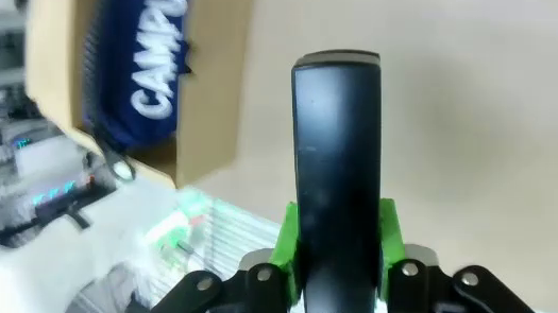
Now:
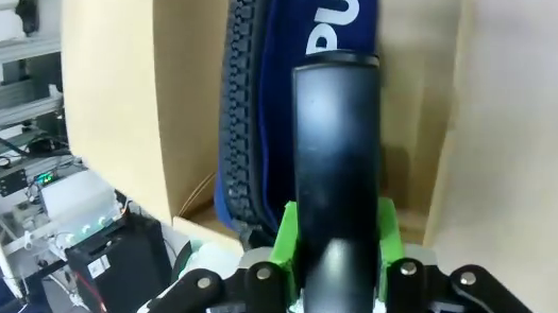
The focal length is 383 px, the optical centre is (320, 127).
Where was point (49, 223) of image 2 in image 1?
[19, 182]
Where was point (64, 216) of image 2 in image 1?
[34, 177]
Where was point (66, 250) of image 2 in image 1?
[32, 209]
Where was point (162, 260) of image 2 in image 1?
hidden
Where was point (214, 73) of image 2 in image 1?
hidden
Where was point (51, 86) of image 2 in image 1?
hidden
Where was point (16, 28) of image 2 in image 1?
out of view
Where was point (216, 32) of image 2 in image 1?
hidden
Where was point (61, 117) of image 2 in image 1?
hidden
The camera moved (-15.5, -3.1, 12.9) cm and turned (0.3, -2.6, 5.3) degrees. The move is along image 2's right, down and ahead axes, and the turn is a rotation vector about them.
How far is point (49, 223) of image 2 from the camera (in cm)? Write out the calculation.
Match in image 1: (19, 182)
Lens distortion: too large to triangulate
Depth by eye ≈ 160.9 cm
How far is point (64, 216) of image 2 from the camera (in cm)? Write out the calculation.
Match in image 1: (34, 177)
Lens distortion: too large to triangulate
Depth by eye ≈ 169.0 cm
